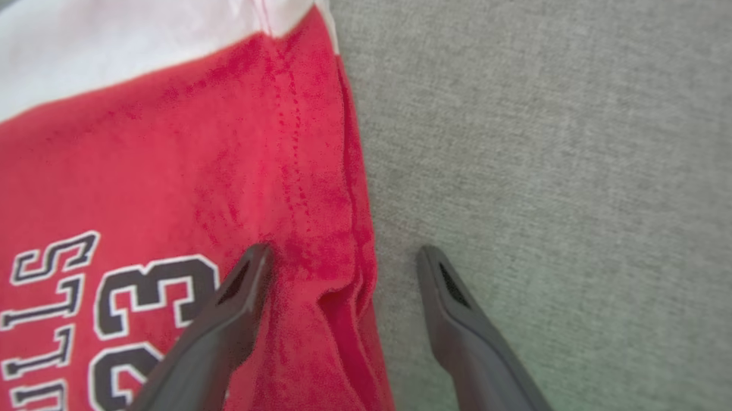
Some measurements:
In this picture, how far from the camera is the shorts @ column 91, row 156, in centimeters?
Approx. 10.8 centimeters.

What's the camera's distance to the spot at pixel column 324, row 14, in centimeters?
Approx. 11.6 centimeters.

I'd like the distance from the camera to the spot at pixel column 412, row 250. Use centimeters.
Approx. 10.3 centimeters.

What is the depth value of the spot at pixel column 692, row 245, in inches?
Approx. 4.0 inches.

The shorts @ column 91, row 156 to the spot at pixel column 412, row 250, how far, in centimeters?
Approx. 10.0 centimeters.

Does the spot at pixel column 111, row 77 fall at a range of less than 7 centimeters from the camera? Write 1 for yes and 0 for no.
0

